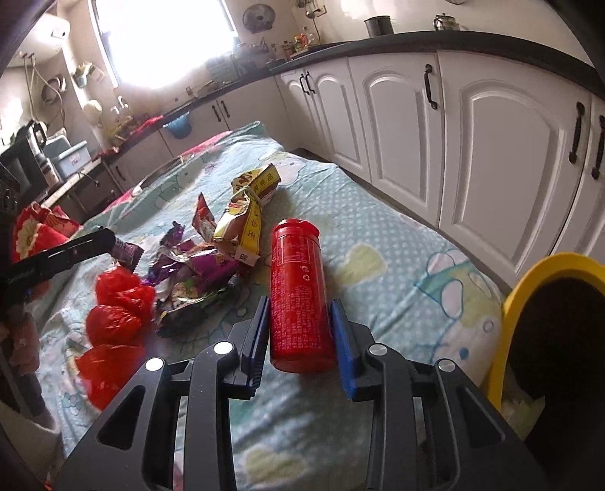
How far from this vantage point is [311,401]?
97mm

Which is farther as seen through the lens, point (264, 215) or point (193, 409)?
point (264, 215)

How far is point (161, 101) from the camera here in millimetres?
1399

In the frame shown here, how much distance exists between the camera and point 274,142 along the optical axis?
41.9 centimetres

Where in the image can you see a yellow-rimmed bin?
[529, 302]

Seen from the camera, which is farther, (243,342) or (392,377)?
(243,342)

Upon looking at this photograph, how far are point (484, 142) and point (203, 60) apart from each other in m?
2.05

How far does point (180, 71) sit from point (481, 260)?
231.4 centimetres

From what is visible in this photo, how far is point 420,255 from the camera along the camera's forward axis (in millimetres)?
144

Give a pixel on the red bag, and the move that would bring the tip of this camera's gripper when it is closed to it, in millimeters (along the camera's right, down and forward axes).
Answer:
[113,321], offset (-141, 19, -4)

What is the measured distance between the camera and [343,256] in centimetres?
16.3

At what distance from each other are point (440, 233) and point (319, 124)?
849 mm

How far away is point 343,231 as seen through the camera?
180 millimetres

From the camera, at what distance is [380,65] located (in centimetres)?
52.2

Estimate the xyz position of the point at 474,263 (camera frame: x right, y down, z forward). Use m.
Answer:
(0.584, 0.052, 0.619)

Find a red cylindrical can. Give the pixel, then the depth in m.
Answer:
[298, 295], 0.111 m

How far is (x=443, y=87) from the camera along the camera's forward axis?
390 millimetres

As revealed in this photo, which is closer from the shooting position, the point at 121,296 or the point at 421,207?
the point at 121,296

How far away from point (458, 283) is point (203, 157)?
449 millimetres

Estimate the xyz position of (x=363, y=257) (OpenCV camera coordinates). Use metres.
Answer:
(0.043, 0.006, 0.157)
